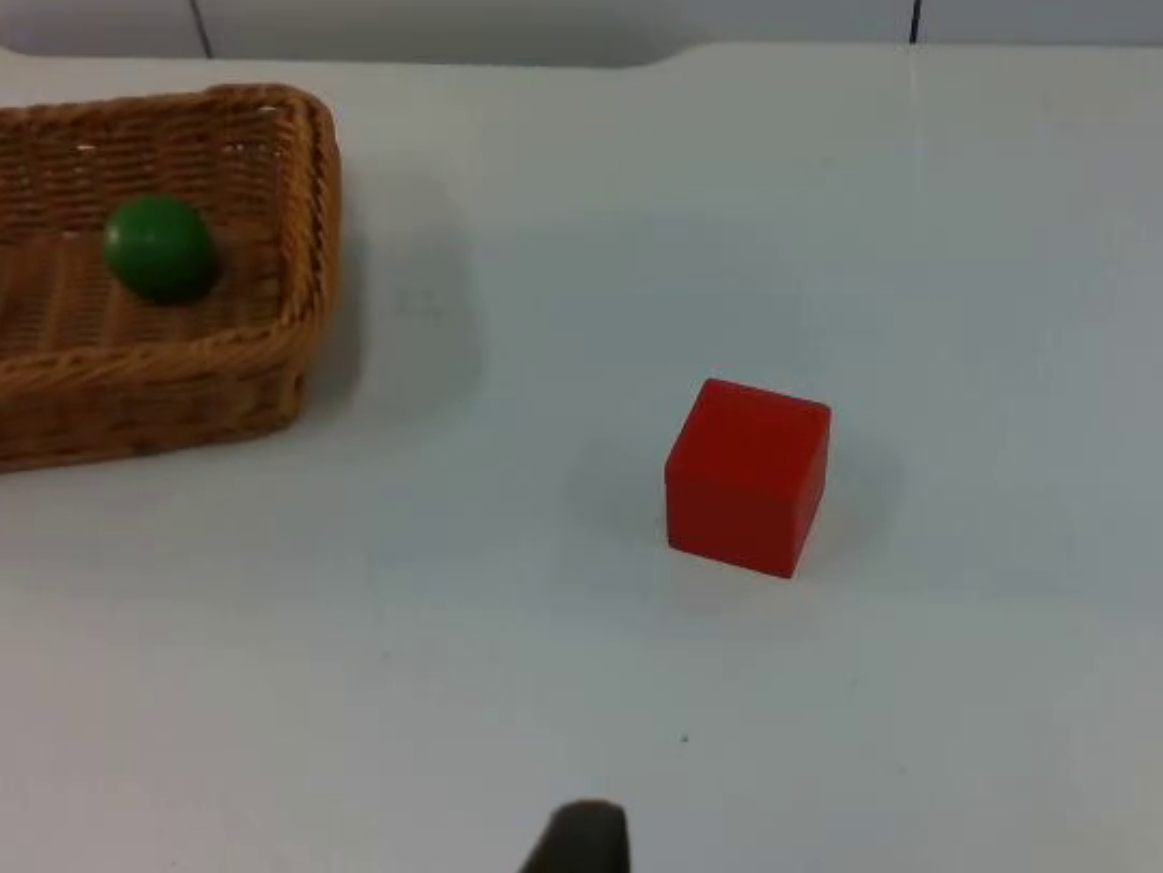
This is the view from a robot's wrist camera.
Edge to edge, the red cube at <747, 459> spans 5.8 centimetres.
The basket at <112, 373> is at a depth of 46.8 centimetres.
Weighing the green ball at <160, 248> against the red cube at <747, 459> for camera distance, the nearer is the red cube.
